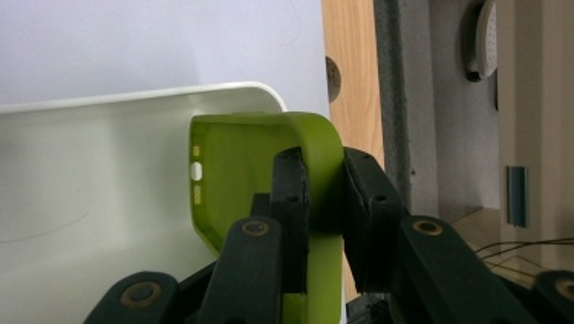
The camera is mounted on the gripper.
[request] Distance from camera to pixel (28, 31) minus distance to pixel (182, 292): what is it, in inches? Roughly is fine. Just the number.
[reply] 5
[request] Of pixel (550, 225) and the white bin at (60, 225), which sits deeper in the scene?
[reply] pixel (550, 225)
[request] How far does pixel (469, 159) lie from the point of view of this shot, in inches? Roughly is fine. Just the number.
[reply] 67
[request] At what distance from the camera does pixel (120, 48) appear, in inches? Roughly is fine. Just the number.
[reply] 8
[request] Does pixel (560, 139) lie farther from the camera than pixel (43, 204)? Return a boolean.
[reply] true
[request] Work out how far pixel (560, 139) is from the white bin at (60, 225). Give it in inches. Roughly is fine. Just the number.
[reply] 51
